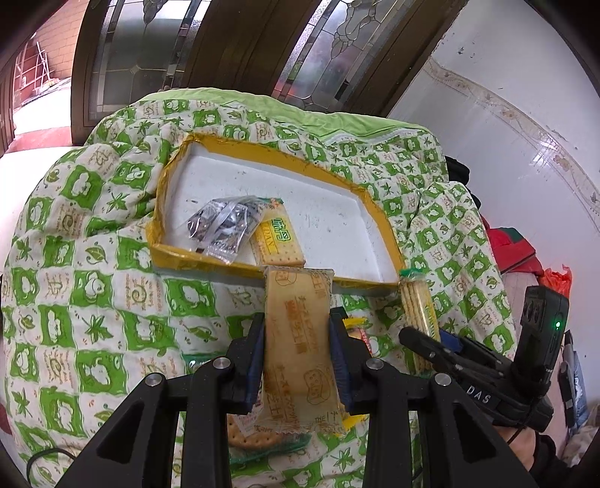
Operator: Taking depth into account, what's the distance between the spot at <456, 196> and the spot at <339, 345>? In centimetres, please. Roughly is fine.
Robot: 46
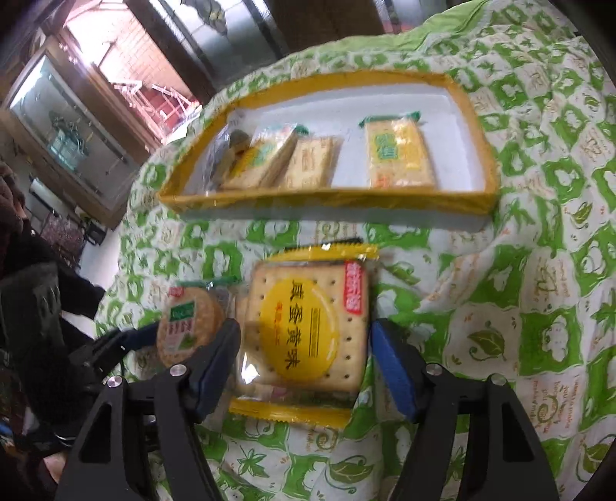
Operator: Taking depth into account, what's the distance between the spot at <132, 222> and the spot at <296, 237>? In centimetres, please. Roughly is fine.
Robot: 29
